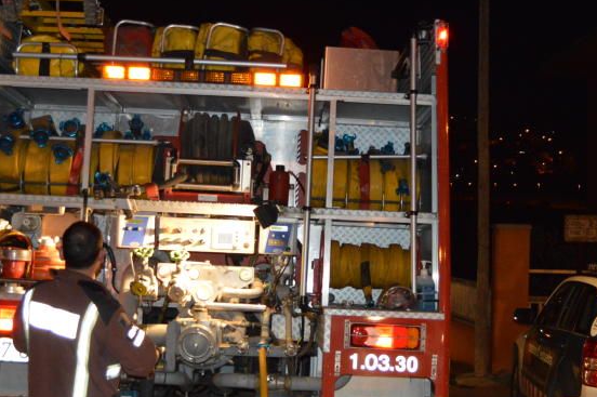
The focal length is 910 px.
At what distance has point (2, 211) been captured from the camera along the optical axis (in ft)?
21.3

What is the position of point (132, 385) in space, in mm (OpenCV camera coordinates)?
(-1091, 1230, 5939)

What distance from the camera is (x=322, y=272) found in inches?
246

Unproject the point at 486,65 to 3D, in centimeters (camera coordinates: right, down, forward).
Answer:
(279, -197, 1361)

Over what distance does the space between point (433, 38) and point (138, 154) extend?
229cm

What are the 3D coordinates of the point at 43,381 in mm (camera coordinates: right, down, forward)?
(-1175, 843, 4166)

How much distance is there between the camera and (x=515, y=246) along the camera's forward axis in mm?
14588

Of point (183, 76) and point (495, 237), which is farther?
point (495, 237)

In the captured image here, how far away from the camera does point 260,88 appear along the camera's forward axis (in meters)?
6.24

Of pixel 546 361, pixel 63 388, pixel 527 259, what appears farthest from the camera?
pixel 527 259

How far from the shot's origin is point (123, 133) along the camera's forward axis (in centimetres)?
726

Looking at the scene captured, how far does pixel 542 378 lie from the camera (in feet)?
29.0

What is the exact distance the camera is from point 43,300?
421 centimetres

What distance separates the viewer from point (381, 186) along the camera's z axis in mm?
6645

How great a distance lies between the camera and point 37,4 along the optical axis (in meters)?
7.45

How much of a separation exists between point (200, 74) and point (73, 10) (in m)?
2.66

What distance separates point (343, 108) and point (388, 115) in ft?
1.23

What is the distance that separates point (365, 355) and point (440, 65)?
6.78ft

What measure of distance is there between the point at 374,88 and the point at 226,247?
5.40 ft

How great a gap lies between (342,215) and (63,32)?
8.23 feet

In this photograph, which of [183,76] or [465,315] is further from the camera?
[465,315]

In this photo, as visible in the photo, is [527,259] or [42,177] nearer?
[42,177]

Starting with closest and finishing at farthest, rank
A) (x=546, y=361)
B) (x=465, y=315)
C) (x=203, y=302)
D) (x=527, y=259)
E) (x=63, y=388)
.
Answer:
(x=63, y=388)
(x=203, y=302)
(x=546, y=361)
(x=527, y=259)
(x=465, y=315)
